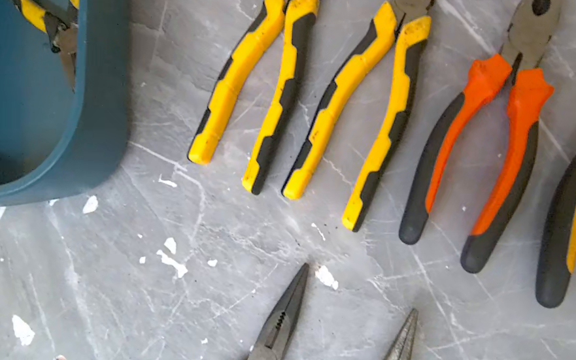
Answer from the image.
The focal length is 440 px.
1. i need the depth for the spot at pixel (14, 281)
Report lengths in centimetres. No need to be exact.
The depth is 30 cm.
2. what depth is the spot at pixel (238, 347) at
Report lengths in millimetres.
It's 262 mm away.
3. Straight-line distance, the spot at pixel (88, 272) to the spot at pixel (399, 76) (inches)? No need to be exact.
I'd say 9 in.
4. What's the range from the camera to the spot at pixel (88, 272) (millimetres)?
Its depth is about 292 mm.
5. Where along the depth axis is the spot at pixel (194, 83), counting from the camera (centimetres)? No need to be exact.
That's 30 cm.
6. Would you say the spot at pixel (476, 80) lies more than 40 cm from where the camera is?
No
